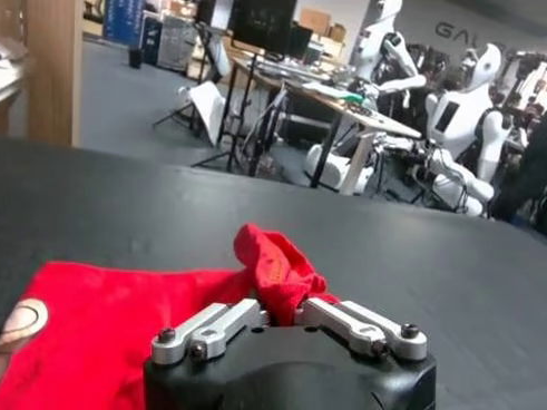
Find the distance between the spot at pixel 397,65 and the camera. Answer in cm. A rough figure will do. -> approx. 282 cm
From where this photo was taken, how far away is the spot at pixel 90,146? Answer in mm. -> approx. 2479 mm
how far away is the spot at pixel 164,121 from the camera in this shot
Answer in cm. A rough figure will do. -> approx. 341 cm
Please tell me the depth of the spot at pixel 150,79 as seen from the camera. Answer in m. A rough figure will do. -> approx. 4.84 m
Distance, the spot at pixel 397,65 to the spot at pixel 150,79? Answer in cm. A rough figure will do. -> approx. 334 cm
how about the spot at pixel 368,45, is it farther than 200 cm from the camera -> yes
